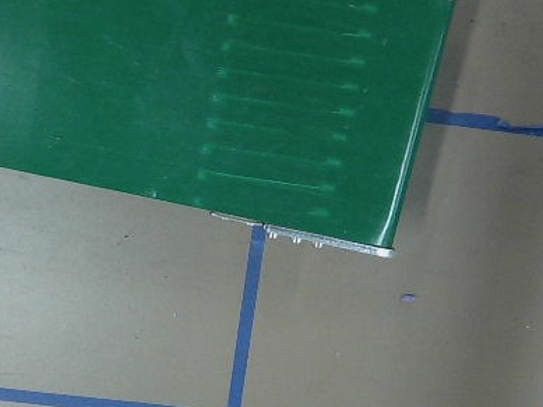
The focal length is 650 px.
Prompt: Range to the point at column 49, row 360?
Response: 46.5 centimeters.

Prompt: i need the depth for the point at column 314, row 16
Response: 37.1 centimeters.

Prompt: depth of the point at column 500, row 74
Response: 45.3 centimeters.

